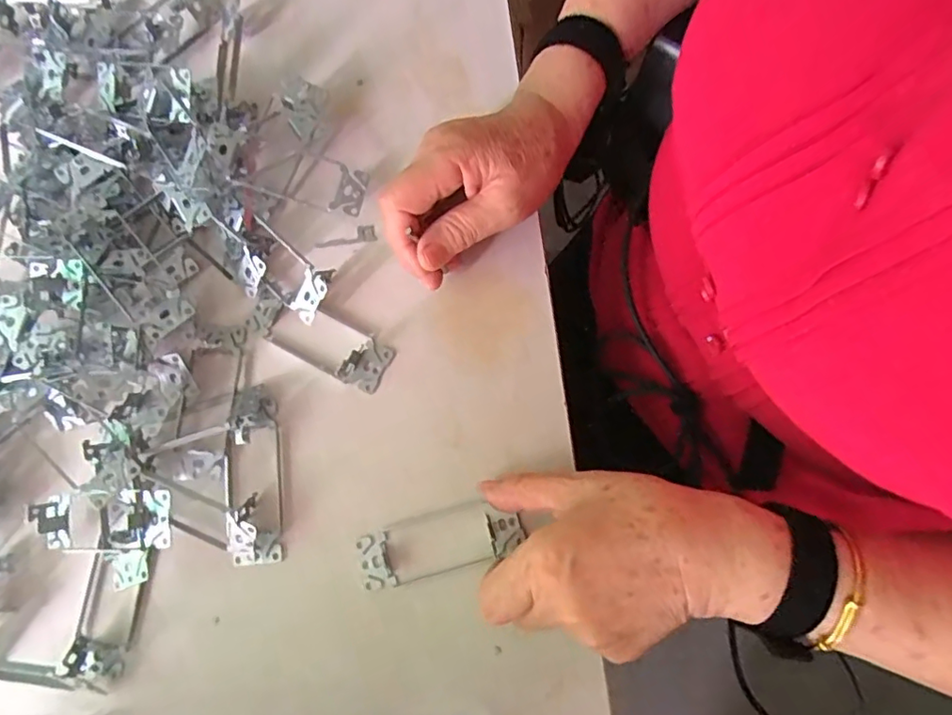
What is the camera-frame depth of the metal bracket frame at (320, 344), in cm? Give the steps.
Opposite edges: (267, 313), (383, 376)
Physical size across the line of sight ≈ 9.0 cm
Apparent size = √((383 - 267)² + (376 - 313)²) = 132 px
Focal length ≈ 560 px
Depth = focal length × physical size / apparent size = 560 × 9.0 / 132 = 38.2 cm
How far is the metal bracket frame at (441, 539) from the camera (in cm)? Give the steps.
Opposite edges: (359, 564), (521, 520)
Physical size across the line of sight ≈ 10.5 cm
Apparent size = √((521 - 359)² + (564 - 520)²) = 168 px
Depth = focal length × physical size / apparent size = 560 × 10.5 / 168 = 35.0 cm
